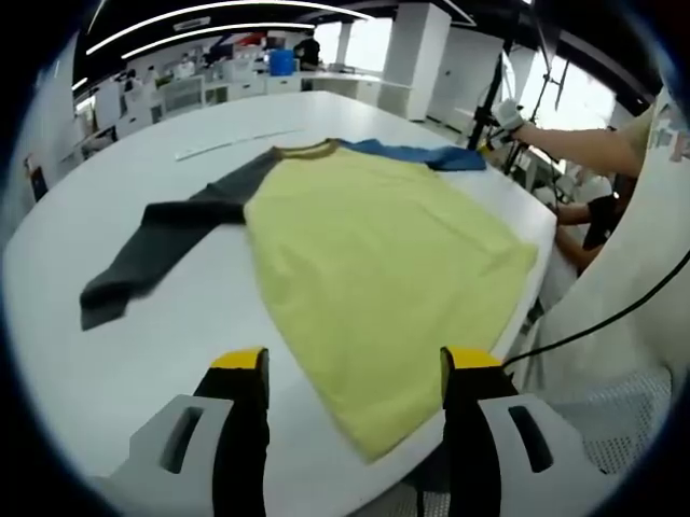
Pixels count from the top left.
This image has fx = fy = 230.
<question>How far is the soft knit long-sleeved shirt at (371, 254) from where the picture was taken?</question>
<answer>23.7 centimetres.</answer>
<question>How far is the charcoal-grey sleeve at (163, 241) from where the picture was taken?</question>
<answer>20.1 centimetres.</answer>
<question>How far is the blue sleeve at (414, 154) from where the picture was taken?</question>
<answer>44.1 centimetres.</answer>
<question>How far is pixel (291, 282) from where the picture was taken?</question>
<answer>19.7 centimetres.</answer>
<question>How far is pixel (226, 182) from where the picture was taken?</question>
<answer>28.8 centimetres.</answer>
